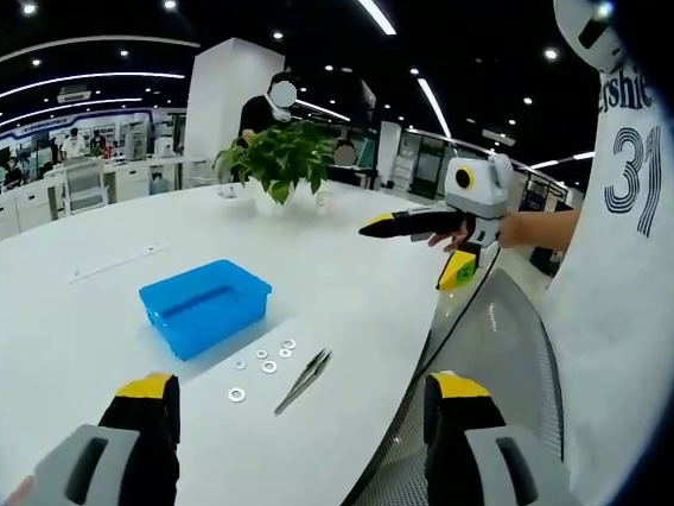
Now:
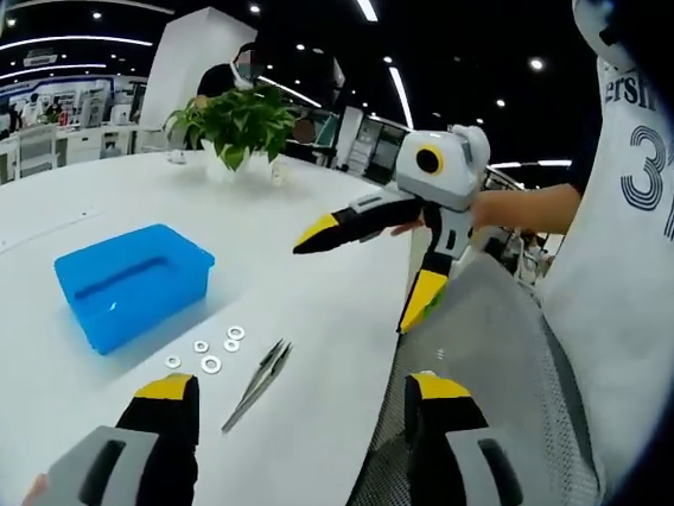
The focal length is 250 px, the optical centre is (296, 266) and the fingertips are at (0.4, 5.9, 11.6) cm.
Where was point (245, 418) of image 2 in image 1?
[292, 406]
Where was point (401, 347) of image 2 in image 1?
[428, 349]
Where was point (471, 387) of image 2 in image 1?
[490, 387]
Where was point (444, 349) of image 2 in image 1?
[465, 353]
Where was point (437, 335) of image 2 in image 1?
[460, 340]
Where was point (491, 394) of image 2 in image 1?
[508, 394]
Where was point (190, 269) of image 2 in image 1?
[251, 295]
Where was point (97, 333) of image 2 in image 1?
[181, 343]
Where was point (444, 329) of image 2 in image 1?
[466, 335]
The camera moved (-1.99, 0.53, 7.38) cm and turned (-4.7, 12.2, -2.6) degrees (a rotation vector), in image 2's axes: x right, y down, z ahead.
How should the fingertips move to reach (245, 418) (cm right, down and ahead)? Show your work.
Match in image 1: (292, 406)
Lens distortion: too large to triangulate
Depth ~ 17.7 cm
Right of the camera ~ -4.2 cm
Down from the camera ~ 12.7 cm
From the fingertips = (right, down, depth) - fingertips = (-4.2, 12.7, 17.7) - (0.4, 5.9, 11.6) = (-4.6, 6.8, 6.1) cm
Between the fingers? no
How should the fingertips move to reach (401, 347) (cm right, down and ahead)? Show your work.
Match in image 1: (428, 349)
Lens distortion: too large to triangulate
Depth ~ 31.0 cm
Right of the camera ~ 14.5 cm
Down from the camera ~ 11.2 cm
From the fingertips = (right, down, depth) - fingertips = (14.5, 11.2, 31.0) - (0.4, 5.9, 11.6) = (14.1, 5.3, 19.4) cm
Between the fingers? no
